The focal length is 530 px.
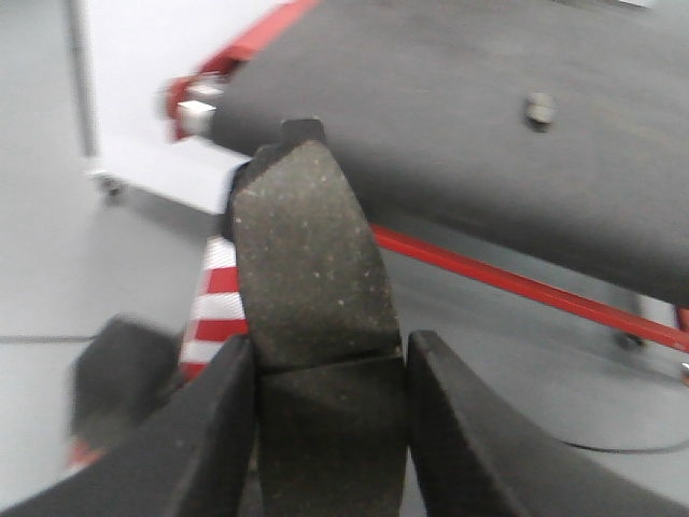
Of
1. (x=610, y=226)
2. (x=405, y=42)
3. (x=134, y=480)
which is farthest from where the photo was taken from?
(x=405, y=42)

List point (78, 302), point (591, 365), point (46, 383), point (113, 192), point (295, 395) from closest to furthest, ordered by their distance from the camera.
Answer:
point (295, 395) < point (46, 383) < point (78, 302) < point (591, 365) < point (113, 192)

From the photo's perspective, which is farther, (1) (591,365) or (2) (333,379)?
(1) (591,365)

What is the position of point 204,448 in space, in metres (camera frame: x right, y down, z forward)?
(-0.018, 0.031, 0.077)

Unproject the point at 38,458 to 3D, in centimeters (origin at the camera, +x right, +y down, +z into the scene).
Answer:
(-61.6, 47.1, 112.5)

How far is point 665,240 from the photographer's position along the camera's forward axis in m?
0.672

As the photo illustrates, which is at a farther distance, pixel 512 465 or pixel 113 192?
pixel 113 192

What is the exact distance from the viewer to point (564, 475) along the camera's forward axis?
69 mm

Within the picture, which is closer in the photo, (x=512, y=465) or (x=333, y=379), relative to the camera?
(x=512, y=465)

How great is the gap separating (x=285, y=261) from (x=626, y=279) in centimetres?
68.5

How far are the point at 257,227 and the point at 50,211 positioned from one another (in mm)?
1762

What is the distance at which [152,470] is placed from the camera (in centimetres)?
7.2

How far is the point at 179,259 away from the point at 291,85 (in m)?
0.928

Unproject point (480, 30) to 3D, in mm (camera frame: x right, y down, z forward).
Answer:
(300, -411, 1076)

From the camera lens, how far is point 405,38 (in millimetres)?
1000

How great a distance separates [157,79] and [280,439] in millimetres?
1405

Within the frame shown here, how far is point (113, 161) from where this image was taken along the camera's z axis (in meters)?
1.623

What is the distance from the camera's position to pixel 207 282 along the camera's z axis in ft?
3.225

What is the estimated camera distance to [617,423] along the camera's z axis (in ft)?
4.739

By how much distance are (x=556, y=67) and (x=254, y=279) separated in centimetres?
102.9

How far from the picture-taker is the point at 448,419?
8.8cm

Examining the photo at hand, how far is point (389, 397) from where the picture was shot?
11.7 centimetres

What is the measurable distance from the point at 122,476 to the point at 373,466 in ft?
0.208
